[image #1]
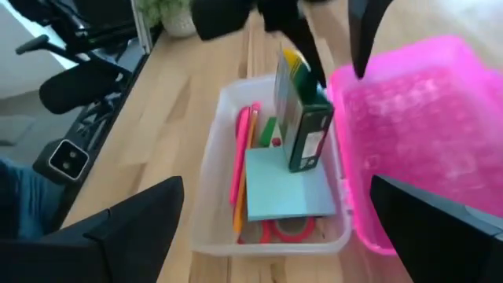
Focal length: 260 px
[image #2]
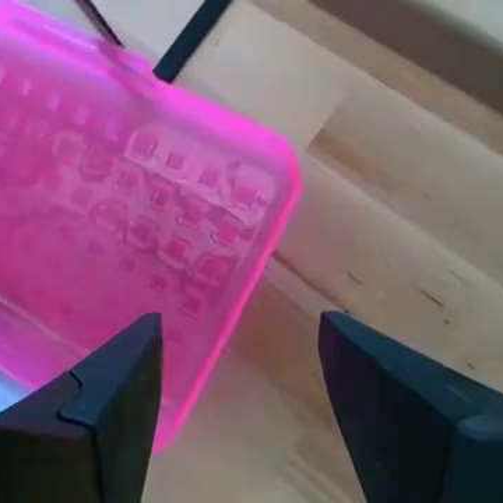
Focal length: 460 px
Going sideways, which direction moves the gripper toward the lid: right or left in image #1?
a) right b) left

a

